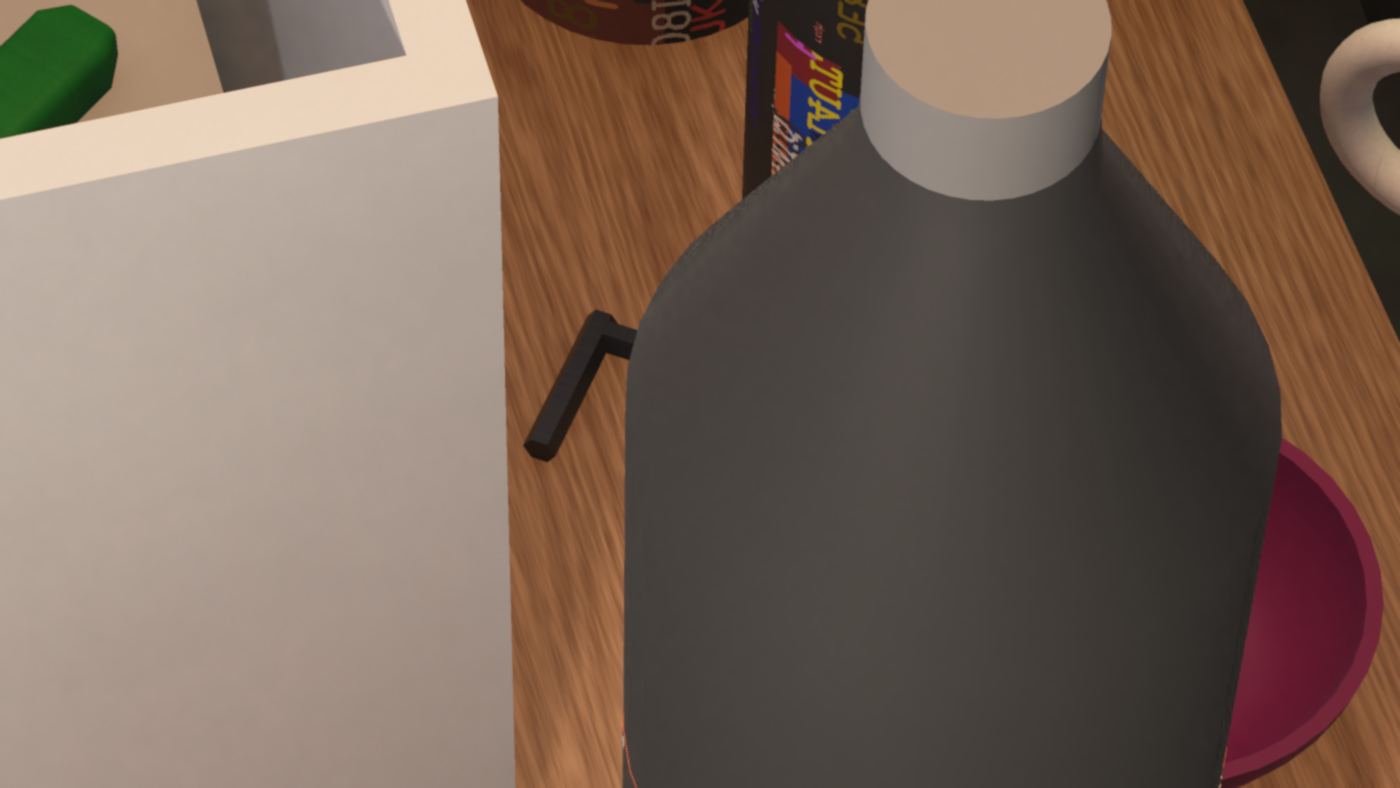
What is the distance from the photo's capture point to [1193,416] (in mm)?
676

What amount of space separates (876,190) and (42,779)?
0.846ft

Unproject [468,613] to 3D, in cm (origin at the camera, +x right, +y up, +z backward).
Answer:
(-3.8, -3.6, -85.1)

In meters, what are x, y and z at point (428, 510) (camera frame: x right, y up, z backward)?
(-0.043, -0.018, -0.825)

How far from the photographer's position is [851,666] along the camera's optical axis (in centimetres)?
67.8

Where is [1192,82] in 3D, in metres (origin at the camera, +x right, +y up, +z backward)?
(0.097, 0.062, -1.036)

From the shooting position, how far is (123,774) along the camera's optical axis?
861 mm

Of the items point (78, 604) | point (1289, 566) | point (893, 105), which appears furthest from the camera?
point (1289, 566)

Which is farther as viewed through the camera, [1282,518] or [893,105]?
[1282,518]

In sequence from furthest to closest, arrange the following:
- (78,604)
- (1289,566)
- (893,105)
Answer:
(1289,566)
(78,604)
(893,105)

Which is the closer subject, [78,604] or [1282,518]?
[78,604]

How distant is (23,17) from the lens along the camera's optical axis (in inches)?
40.84

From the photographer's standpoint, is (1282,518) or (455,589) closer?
(455,589)

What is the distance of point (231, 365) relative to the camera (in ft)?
2.56

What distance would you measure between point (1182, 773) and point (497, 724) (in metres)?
0.19

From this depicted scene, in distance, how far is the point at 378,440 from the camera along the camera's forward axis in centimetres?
80.6

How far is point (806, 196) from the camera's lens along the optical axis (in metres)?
0.67

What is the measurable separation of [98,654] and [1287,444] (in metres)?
0.24

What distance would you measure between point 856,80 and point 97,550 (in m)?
0.19

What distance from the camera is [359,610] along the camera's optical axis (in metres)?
0.84

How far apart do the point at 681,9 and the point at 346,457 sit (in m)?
0.24

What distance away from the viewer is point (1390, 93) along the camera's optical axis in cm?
103.6

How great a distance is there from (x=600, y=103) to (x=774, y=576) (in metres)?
0.36
